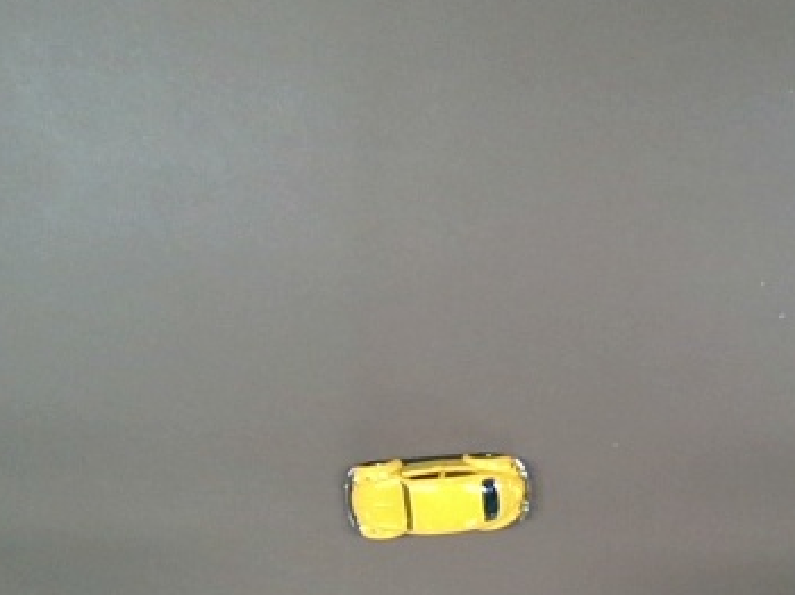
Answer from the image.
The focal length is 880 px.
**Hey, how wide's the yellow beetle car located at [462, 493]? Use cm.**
5 cm

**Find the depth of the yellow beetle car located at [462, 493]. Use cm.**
52 cm

